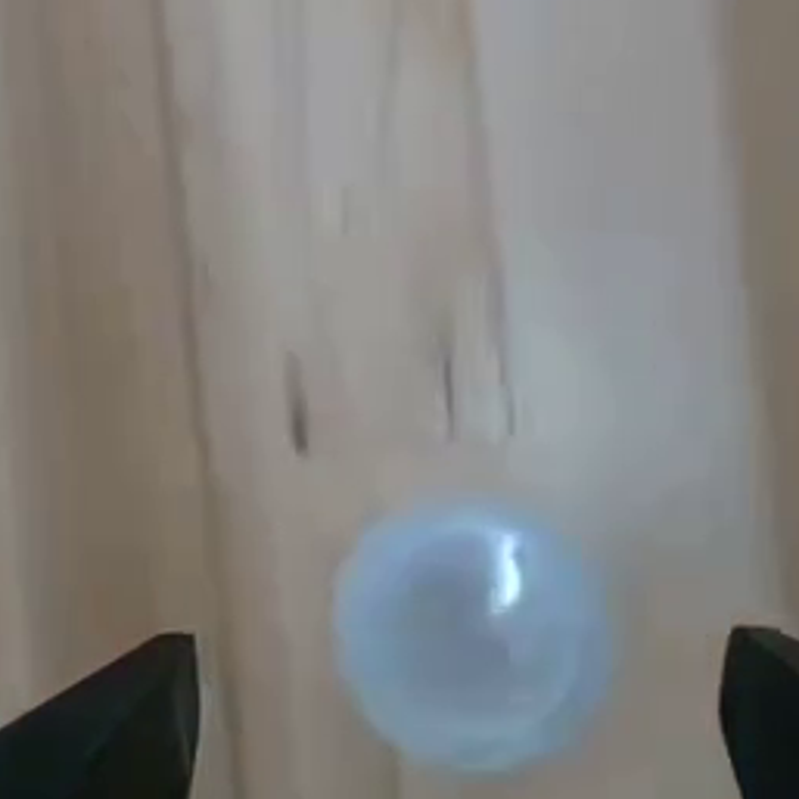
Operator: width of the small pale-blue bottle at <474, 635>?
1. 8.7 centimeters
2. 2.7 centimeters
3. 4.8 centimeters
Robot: 3. 4.8 centimeters
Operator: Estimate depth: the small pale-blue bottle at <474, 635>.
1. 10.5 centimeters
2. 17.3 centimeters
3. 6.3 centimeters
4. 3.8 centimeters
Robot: 2. 17.3 centimeters
